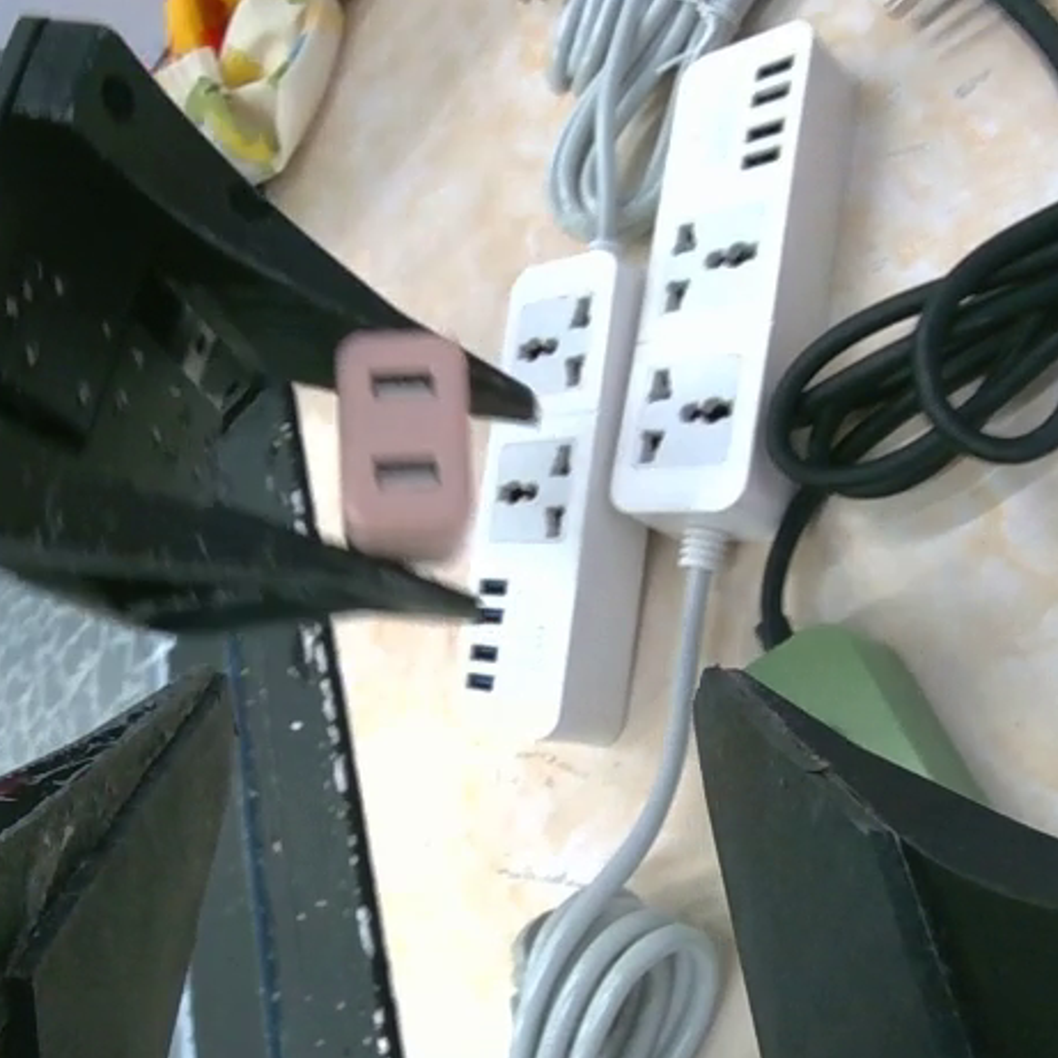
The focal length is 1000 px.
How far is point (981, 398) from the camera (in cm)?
24.5
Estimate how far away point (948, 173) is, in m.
0.289
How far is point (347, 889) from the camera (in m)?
0.387
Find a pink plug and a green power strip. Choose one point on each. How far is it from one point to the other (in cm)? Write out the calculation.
Pink plug: pixel (400, 366), depth ≈ 19.8 cm
Green power strip: pixel (838, 675), depth ≈ 24.4 cm
Gap in the image plane ≈ 12.3 cm
Depth gap = 24.4 - 19.8 = 4.6 cm
Total distance = √(gap in the image plane² + depth gap²) = √(12.3² + 4.6²) = 13.1 cm
